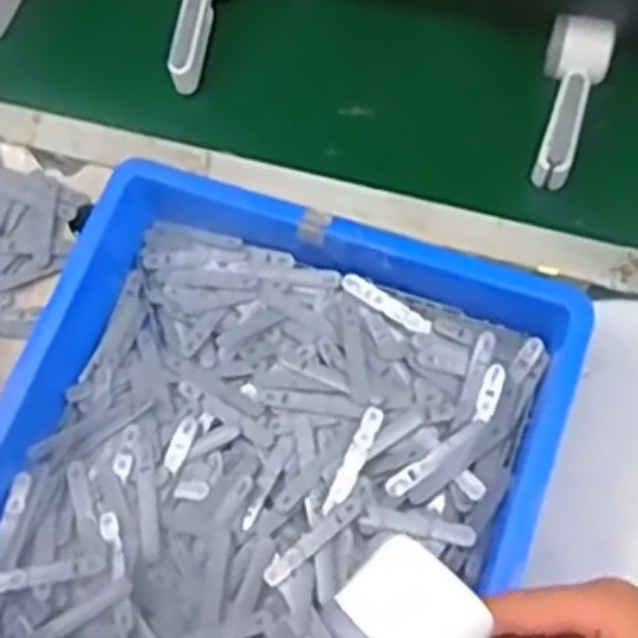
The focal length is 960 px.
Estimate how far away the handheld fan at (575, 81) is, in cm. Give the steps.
Opposite edges: (588, 16), (540, 189)
Physical span ≈ 17.1 cm
Span in pixels = √((588 − 540)² + (189 − 16)²) = 180 px
Depth = focal length × physical span / span in pixels = 960 × 17.1 / 180 = 91.2 cm
